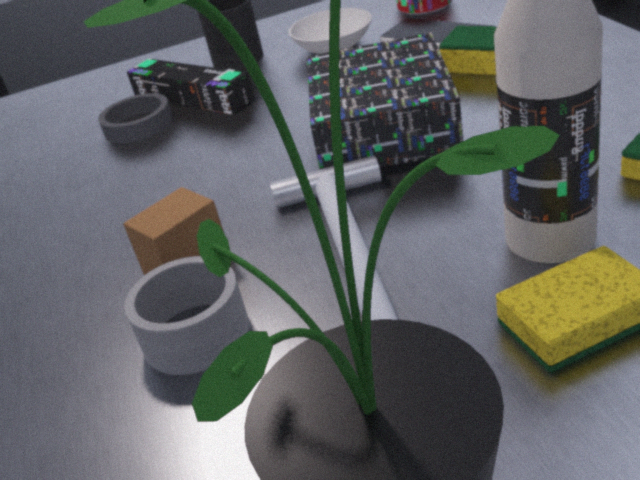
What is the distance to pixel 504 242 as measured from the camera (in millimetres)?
663

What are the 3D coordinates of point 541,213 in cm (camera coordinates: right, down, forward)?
(17.6, -2.1, 60.4)

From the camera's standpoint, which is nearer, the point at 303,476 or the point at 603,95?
the point at 303,476

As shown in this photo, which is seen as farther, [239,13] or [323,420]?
[239,13]

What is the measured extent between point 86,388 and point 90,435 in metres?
0.053

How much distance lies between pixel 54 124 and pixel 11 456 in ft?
2.010

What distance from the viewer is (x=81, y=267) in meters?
0.757

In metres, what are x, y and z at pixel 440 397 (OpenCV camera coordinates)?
(0.060, 0.079, 0.381)

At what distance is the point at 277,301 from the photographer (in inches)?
25.82

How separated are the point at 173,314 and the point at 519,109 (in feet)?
1.103

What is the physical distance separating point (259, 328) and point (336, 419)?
25.7 centimetres

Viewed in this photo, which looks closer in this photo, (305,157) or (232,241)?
(232,241)

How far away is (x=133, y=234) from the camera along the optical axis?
67.6 centimetres

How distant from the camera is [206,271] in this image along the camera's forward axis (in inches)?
25.38

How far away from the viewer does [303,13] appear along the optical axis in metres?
1.251

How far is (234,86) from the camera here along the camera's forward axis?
97.3cm

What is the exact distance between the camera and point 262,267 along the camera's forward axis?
2.296 ft
